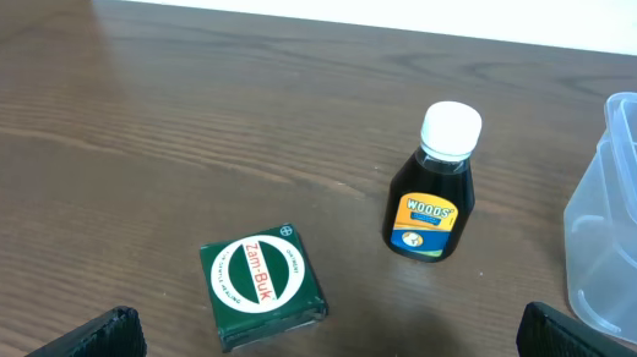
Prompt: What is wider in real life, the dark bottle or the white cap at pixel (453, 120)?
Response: the dark bottle

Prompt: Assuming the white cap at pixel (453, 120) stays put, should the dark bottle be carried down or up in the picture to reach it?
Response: up

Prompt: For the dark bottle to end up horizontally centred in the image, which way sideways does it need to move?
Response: left

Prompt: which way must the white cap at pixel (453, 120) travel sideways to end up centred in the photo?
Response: left

